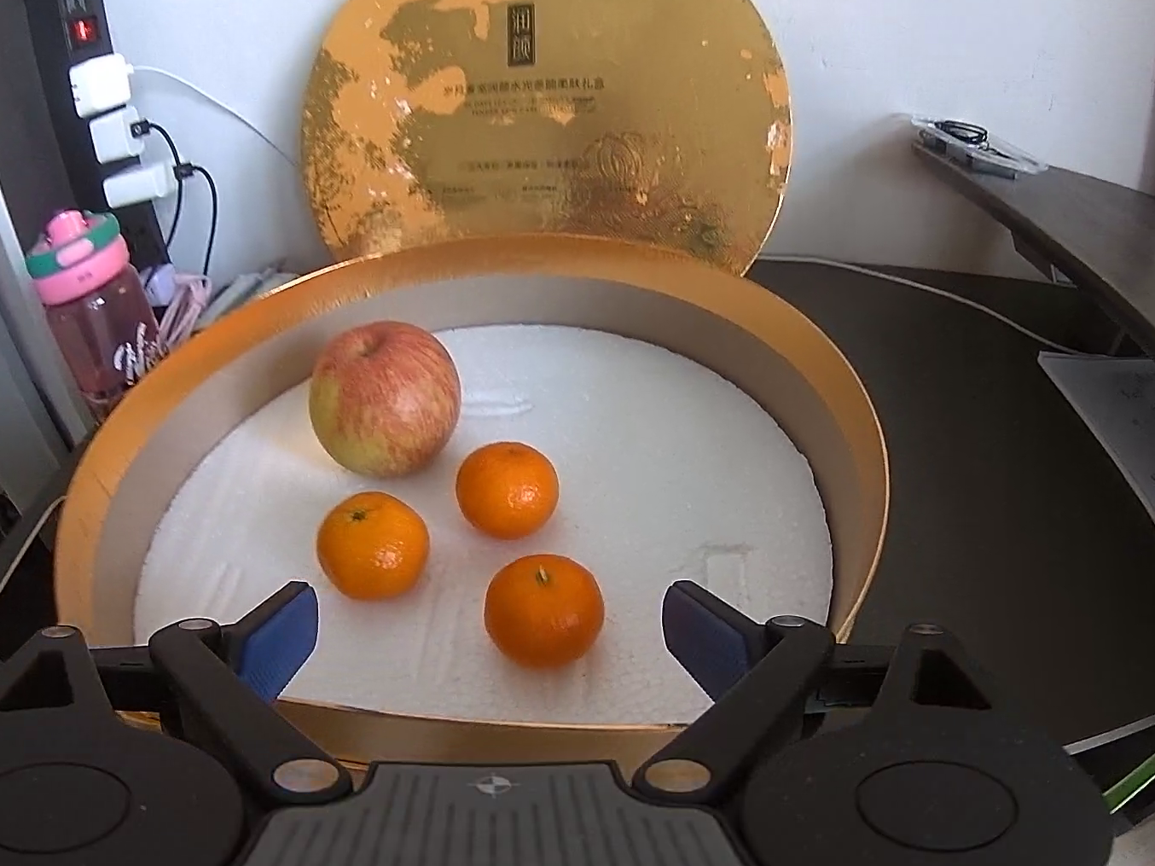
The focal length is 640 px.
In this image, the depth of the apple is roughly 29.2 centimetres.
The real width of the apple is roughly 7.5 centimetres.
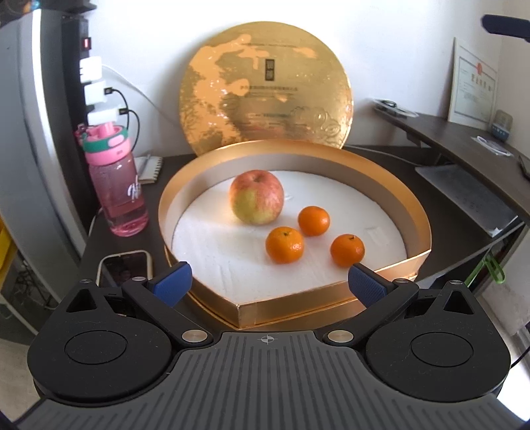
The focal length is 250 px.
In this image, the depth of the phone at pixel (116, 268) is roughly 28.1 centimetres.
